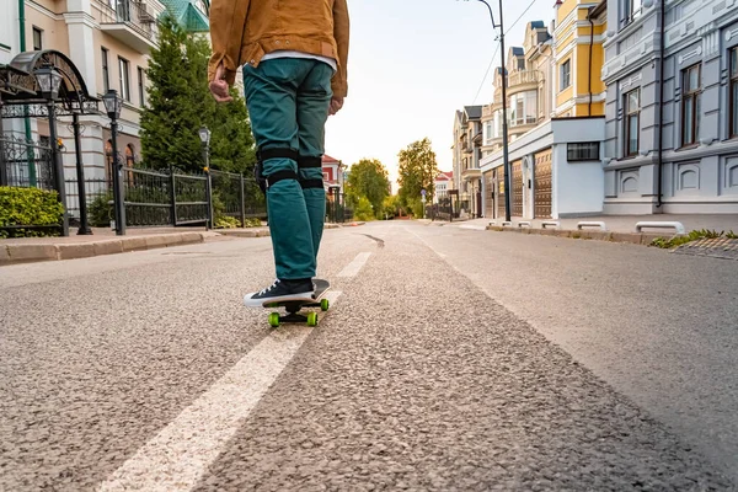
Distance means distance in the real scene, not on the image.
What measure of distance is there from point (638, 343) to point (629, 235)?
7.28 meters

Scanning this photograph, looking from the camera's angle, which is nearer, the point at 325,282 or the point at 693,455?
the point at 693,455

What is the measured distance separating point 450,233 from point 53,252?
11.8m

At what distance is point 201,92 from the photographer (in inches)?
779

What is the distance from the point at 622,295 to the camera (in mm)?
3336

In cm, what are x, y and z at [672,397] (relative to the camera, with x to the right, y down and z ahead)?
(86, 43, 148)

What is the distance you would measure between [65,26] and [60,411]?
22613 millimetres

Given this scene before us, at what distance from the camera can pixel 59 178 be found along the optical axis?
32.7ft

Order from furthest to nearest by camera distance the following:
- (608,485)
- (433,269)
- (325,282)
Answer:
(433,269), (325,282), (608,485)

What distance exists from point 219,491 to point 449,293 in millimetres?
2580

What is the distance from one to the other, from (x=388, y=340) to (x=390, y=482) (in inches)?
45.8

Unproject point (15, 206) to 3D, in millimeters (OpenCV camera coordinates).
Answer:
(-6228, -704, 9258)

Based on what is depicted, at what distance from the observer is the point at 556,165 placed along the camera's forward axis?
21.6 meters

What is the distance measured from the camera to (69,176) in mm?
19953

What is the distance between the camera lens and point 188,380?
1688 mm

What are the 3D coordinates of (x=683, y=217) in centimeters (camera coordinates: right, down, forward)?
(787, -72, 1316)

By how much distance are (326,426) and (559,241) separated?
29.9ft

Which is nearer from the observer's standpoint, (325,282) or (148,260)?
(325,282)

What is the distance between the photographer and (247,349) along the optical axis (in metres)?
2.05

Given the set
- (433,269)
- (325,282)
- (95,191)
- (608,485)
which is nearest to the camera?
(608,485)

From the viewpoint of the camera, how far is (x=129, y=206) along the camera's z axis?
12.6m

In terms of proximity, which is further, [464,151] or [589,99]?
[464,151]

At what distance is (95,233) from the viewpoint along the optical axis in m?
12.5
